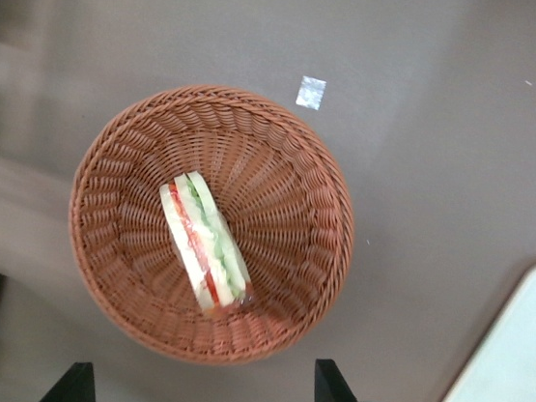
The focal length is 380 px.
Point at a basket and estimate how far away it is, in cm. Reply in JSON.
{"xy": [304, 185], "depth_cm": 40.6}
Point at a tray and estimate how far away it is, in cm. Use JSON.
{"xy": [497, 379], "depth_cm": 44.8}
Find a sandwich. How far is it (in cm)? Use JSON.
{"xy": [205, 244], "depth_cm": 35.1}
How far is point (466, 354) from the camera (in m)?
0.45
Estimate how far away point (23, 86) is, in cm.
42.1
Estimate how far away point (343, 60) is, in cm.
38.5
